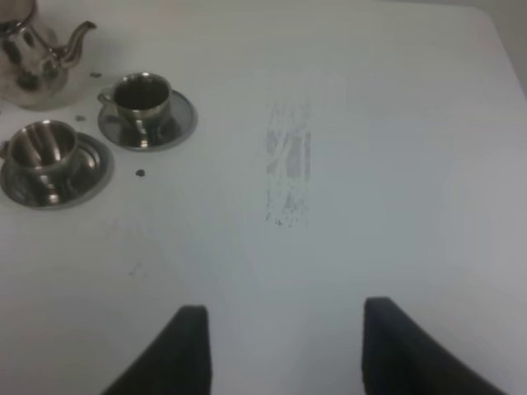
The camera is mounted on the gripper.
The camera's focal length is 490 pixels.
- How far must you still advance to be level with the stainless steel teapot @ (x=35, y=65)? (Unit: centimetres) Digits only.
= 38.4
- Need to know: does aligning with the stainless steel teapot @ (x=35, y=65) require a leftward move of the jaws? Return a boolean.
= True
